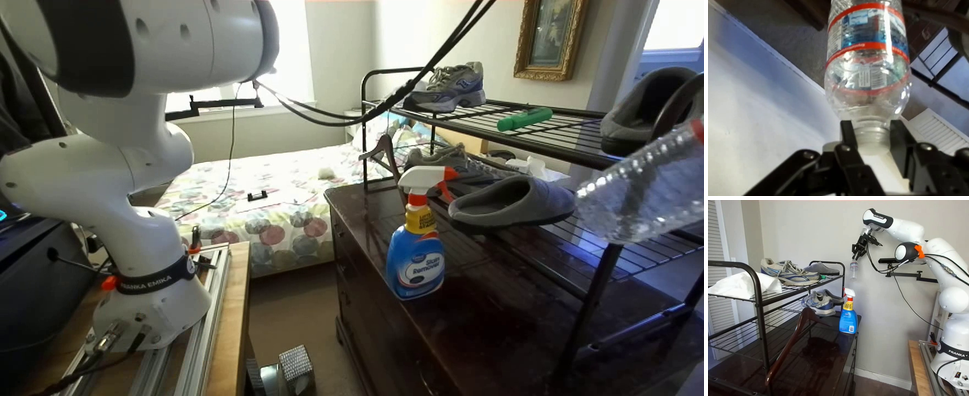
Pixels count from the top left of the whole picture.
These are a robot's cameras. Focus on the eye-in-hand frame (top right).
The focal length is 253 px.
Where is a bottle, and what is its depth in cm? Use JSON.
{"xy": [868, 50], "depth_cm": 17.4}
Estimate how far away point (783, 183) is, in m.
0.099
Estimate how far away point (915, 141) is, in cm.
13.7
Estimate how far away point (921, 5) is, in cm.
27.5
